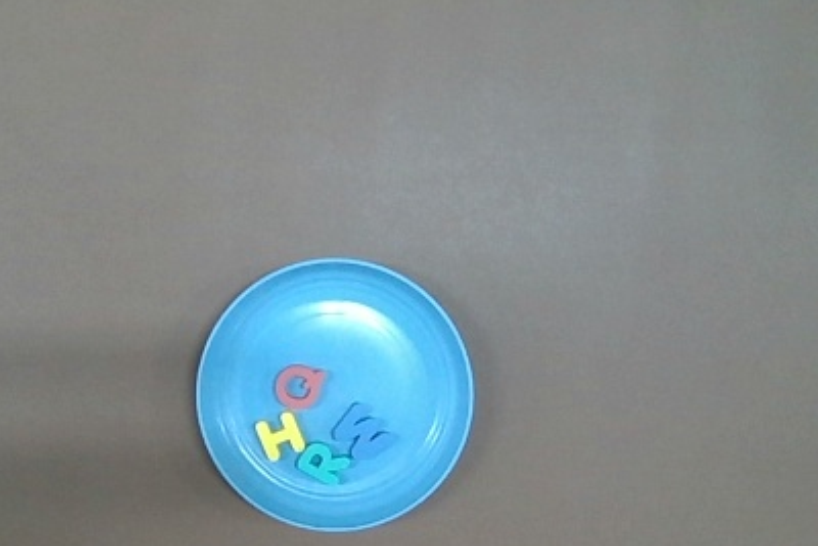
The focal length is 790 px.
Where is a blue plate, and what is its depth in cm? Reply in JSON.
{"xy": [252, 330], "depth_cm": 57.7}
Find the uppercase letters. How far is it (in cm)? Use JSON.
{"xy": [362, 432], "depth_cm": 58.4}
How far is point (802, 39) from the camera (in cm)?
55.3
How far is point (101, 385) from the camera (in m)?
0.590
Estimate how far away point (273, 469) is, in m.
0.587
